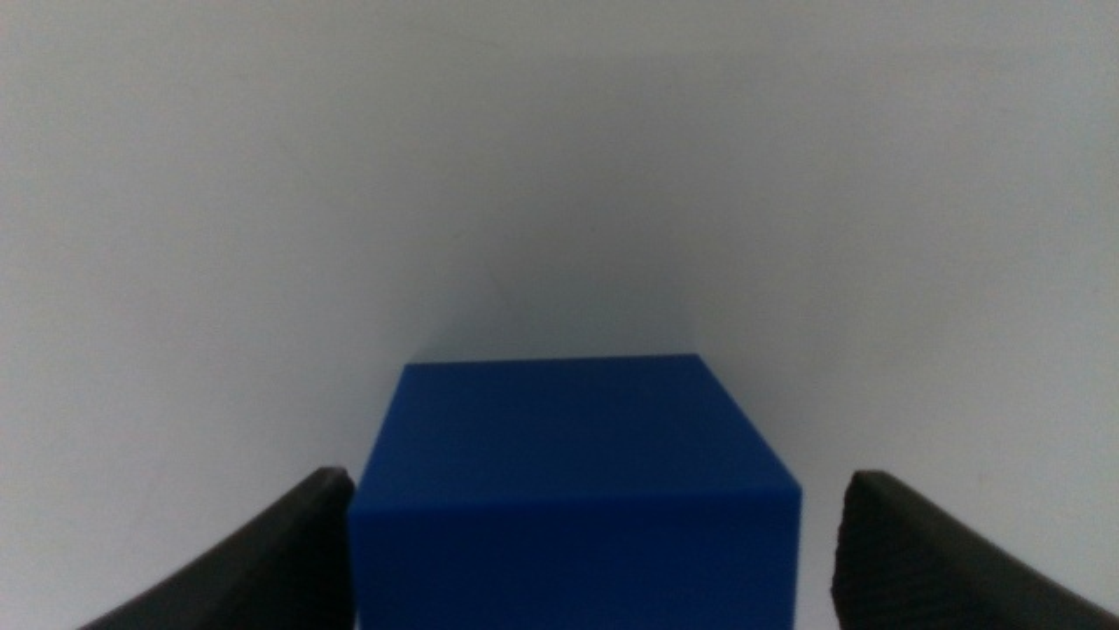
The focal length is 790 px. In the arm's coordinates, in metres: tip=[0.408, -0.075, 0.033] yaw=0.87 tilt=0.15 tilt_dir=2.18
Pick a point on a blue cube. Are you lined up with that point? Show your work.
Blue cube: pixel (577, 501)
Going straight down, the gripper lands at: (604, 524)
Gap right in the image: about -0.005 m
Gap up in the image: about 0.012 m
Image right, in the arm's axes = (cos(yaw), sin(yaw)) = (cos(0.87), sin(0.87)) = (0.645, 0.764)
Image up, in the arm's axes = (-sin(yaw), cos(yaw)) = (-0.764, 0.645)
Move = gap right * image right + gap up * image up = -0.005 * (0.645, 0.764) + 0.012 * (-0.764, 0.645) = (-0.012, 0.004) m
New position = tip + move = (0.408, -0.075) + (-0.012, 0.004) = (0.396, -0.071) m
Distance to move = sqrt((-0.012)^2 + 0.004^2) = 0.013 m
Lined up (within 0.02 m)? 0.013 < 0.02, so yes
